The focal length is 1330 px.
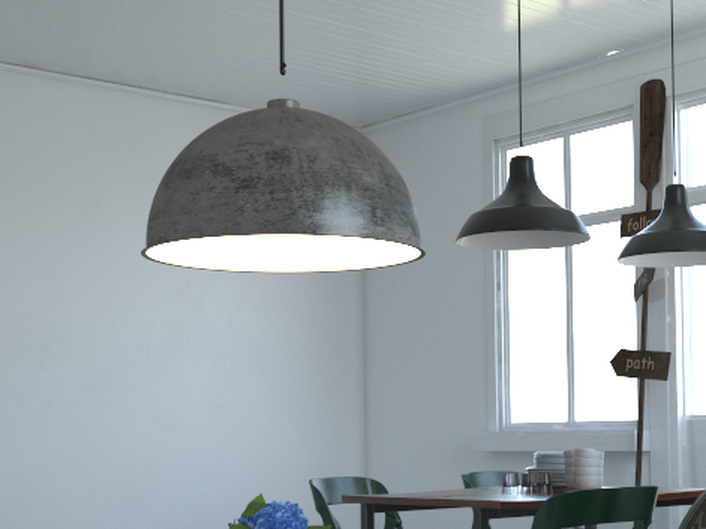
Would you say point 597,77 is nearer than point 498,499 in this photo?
No

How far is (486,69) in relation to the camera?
359 inches

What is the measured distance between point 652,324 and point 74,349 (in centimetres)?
385

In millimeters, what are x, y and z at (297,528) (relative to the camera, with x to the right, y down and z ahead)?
(-115, 541, 2700)

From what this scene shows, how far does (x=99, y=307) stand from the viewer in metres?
9.22

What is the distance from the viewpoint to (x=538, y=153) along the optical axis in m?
9.32

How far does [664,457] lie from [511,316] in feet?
5.67

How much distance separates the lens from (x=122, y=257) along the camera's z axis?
9.37 metres

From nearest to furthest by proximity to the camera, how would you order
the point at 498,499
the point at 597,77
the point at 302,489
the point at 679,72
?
1. the point at 498,499
2. the point at 679,72
3. the point at 597,77
4. the point at 302,489

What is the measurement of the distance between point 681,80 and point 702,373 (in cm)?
183

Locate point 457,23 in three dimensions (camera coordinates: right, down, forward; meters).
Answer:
(0.63, -1.44, 8.13)

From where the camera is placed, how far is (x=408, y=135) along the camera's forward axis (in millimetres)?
10359

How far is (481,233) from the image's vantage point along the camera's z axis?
6165mm

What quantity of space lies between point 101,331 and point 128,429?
0.70 m

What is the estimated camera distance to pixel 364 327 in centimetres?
1061

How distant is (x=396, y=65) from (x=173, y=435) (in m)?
3.01

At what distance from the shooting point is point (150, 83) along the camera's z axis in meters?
9.48

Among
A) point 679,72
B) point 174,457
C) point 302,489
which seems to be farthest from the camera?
point 302,489

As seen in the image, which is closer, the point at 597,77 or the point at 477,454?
the point at 597,77

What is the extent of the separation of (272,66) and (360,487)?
3255mm

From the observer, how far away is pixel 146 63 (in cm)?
901

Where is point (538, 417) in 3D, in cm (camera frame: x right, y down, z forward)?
(129, 106, 911)
